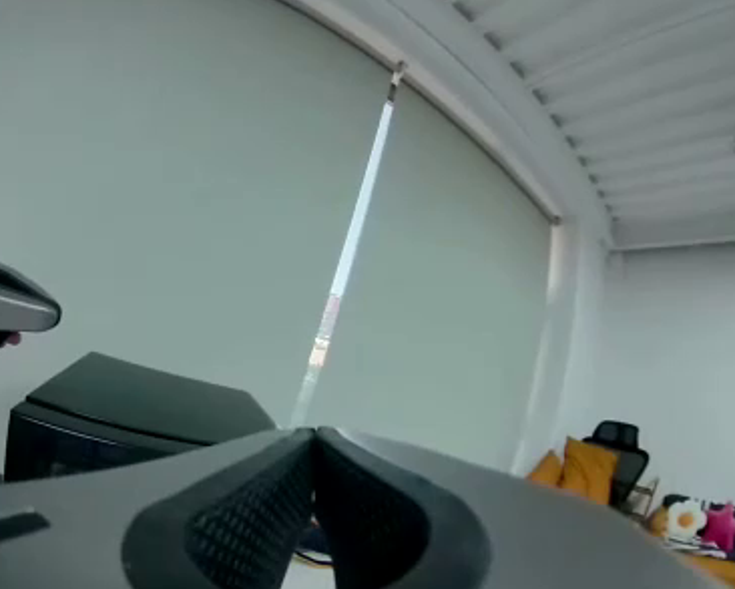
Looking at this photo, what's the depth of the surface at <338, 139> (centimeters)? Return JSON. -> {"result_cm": 114.1}
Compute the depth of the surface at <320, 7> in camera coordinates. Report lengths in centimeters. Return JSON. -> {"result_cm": 103.0}
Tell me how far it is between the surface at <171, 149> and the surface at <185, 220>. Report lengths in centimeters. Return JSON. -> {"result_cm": 24.2}
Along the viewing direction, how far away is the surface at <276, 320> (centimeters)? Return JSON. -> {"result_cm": 99.8}
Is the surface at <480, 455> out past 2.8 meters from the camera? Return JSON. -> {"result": false}
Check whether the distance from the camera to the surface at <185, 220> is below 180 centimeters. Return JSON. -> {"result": true}
